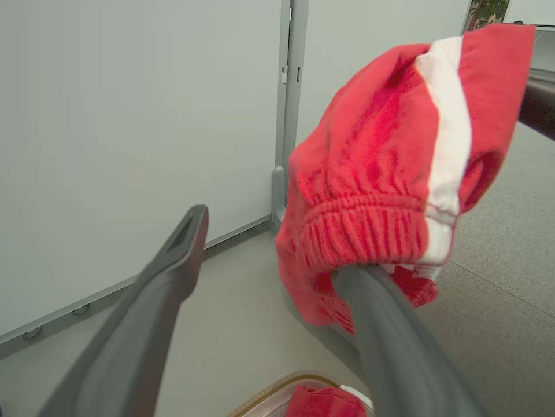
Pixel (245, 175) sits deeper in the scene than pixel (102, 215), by 21.1 cm.
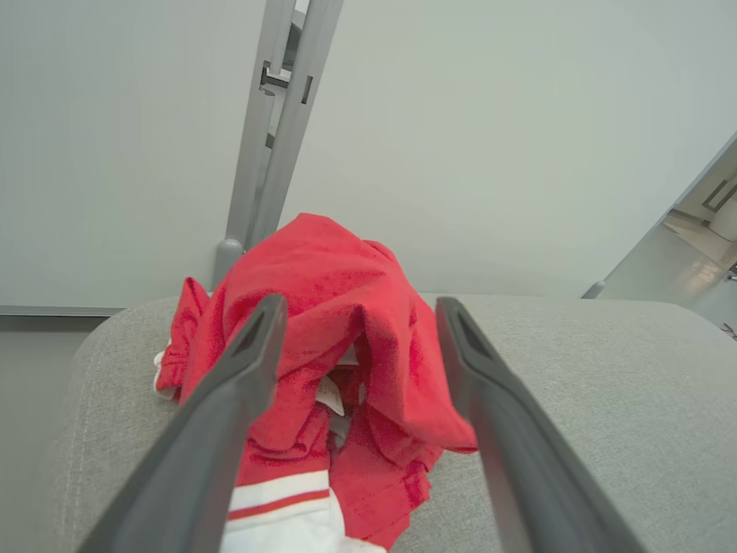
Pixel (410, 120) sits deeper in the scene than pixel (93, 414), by 33.4 cm.
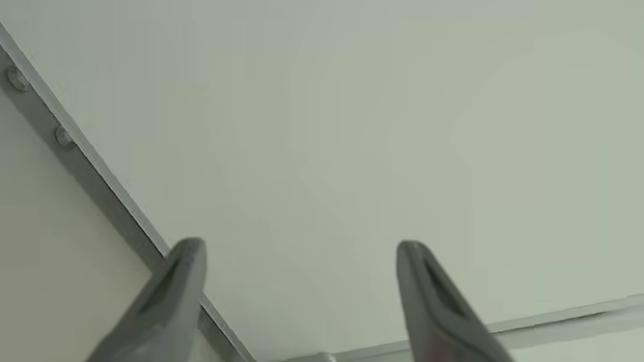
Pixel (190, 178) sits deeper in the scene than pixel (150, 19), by 12.2 cm.
